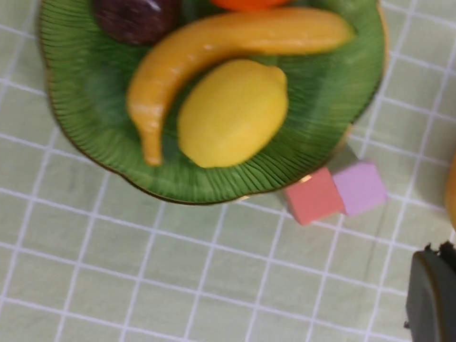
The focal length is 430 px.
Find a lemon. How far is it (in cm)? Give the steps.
Position in the image: (233, 110)
Endpoints: (192, 161), (272, 66)
Apparent size = sqrt((272 - 192)^2 + (161 - 66)^2) = 124 px
Real size: about 8.6 cm
Distance = focal length * real size / apparent size = 430 * 8.6 / 124 = 29.8 cm
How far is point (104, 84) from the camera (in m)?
0.33
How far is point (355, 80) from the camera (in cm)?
32.8
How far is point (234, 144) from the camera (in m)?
0.29
